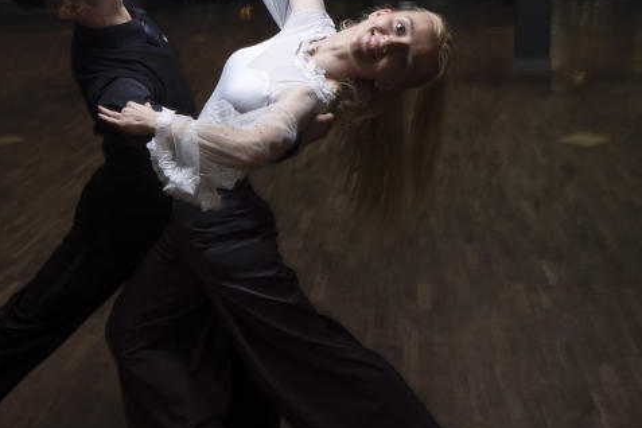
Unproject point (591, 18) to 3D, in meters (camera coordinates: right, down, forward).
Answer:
(3.63, -2.65, 12.57)

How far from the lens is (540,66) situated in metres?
8.22

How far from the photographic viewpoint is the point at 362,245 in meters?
3.94

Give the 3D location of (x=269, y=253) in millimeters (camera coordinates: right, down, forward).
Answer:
(-111, 85, 1914)

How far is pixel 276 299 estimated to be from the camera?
187 centimetres

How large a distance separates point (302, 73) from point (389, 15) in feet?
0.69

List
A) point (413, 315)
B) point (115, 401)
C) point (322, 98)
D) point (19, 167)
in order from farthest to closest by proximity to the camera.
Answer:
point (19, 167) > point (413, 315) > point (115, 401) > point (322, 98)

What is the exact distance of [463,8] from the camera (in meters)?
14.7

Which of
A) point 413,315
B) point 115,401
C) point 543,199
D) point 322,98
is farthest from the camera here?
point 543,199

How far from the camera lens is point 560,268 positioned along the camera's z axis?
363cm

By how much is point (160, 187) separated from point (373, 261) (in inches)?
71.1

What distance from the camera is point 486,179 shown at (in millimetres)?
4941

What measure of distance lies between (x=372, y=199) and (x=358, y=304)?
1.26 metres

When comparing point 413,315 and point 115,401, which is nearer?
point 115,401

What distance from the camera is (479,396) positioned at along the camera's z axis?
105 inches

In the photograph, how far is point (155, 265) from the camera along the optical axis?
203 cm

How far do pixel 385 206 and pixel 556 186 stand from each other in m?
2.87

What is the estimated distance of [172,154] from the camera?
1680 mm

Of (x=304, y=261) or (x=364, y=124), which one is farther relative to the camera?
(x=304, y=261)

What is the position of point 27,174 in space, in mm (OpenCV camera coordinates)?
(-1772, -241, 5274)

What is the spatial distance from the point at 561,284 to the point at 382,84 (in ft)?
6.02

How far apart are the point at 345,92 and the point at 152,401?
835mm
